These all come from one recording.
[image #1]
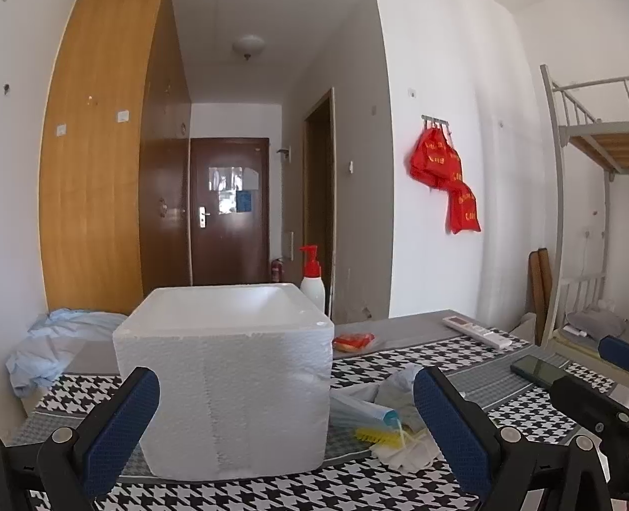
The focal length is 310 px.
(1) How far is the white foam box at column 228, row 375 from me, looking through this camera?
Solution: Around 22cm.
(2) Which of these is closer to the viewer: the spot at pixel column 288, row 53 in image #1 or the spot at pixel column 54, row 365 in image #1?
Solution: The spot at pixel column 54, row 365 in image #1 sits closer.
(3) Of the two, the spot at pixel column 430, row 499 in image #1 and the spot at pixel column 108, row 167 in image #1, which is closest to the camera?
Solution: The spot at pixel column 430, row 499 in image #1 is the nearer one.
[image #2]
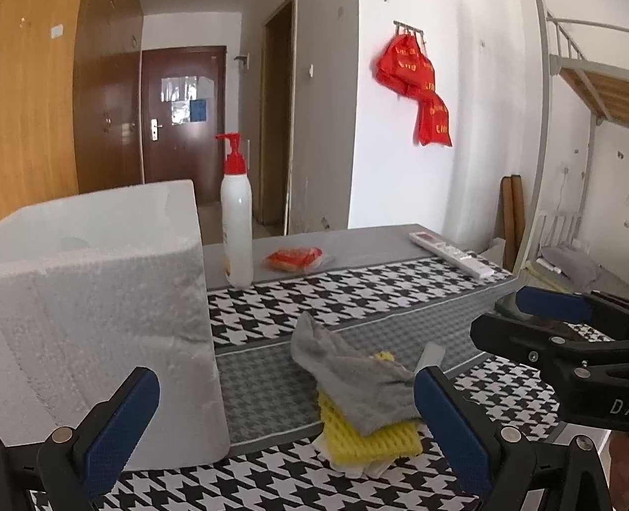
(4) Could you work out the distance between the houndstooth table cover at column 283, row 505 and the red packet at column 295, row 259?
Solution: Best guess: 34cm.
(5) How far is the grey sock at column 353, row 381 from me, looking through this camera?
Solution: Depth: 23cm.
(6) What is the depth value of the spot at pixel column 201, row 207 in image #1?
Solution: Maybe 371cm.
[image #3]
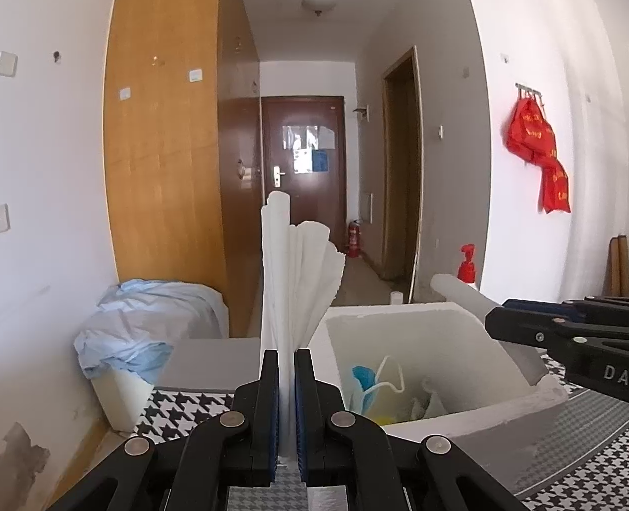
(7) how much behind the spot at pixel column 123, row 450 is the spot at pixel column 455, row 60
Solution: Looks like 132cm.
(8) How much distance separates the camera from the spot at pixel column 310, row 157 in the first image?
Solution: 291cm from the camera.
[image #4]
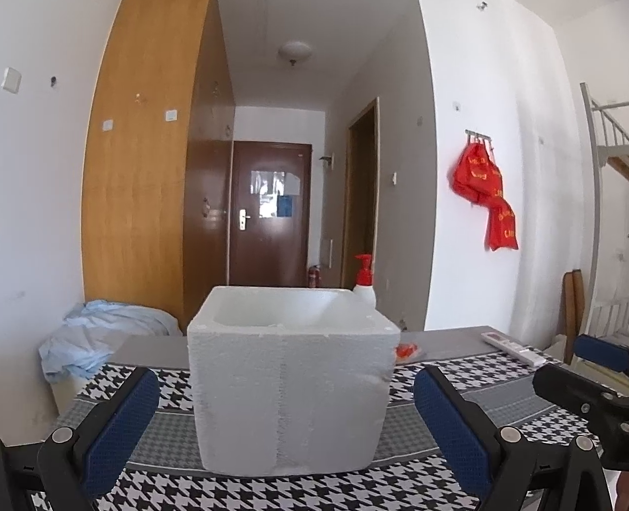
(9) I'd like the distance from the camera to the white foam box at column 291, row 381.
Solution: Looks like 23cm.
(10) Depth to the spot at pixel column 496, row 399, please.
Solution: Somewhere near 39cm.
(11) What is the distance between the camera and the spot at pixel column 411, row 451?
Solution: 29cm or so.
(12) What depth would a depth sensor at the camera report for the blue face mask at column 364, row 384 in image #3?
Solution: Roughly 26cm.
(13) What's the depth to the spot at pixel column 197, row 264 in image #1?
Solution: It's 376cm away.
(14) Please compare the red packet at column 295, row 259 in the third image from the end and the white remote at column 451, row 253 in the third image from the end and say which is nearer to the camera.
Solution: The red packet is in front.
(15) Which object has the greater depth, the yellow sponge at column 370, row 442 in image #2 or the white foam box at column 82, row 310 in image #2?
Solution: Probably the yellow sponge.
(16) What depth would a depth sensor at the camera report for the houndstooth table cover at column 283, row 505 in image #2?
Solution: 15cm or so.
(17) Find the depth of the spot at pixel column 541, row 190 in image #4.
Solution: About 166cm from the camera.
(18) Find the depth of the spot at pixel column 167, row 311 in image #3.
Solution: That's 113cm.
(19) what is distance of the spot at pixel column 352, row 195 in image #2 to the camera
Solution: Estimated at 150cm.
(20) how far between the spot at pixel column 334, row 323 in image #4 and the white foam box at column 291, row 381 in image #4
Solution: I'd say 15cm.
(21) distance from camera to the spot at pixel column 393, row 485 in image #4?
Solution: Roughly 24cm from the viewpoint.
